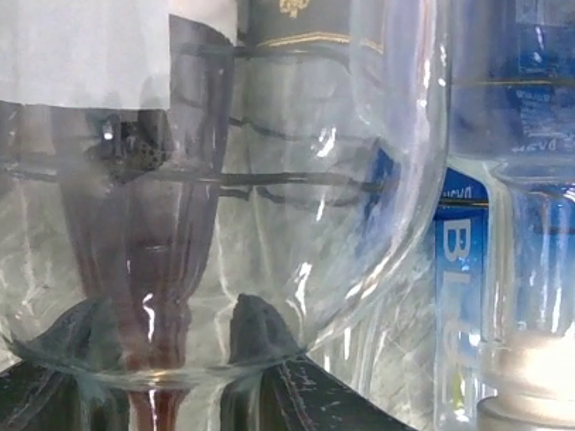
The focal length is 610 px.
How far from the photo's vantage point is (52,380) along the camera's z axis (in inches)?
3.53

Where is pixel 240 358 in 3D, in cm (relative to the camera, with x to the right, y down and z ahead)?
(-0.8, 2.5, 10.6)

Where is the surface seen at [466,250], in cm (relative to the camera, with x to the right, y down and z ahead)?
(8.5, 1.7, 30.8)

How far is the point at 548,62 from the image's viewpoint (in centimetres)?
14.8

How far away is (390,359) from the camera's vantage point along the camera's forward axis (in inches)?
13.26

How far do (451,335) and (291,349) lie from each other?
22.3 centimetres

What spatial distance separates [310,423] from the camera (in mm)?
79

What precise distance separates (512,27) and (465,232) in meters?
0.171

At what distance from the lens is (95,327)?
0.099 meters

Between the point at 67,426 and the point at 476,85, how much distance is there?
0.405 feet

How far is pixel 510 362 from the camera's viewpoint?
0.528 feet

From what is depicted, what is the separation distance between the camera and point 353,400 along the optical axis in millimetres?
90

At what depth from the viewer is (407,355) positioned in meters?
0.342

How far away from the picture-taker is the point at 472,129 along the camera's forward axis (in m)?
0.163

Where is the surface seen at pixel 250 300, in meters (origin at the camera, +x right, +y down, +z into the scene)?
(-0.007, 0.015, 0.107)
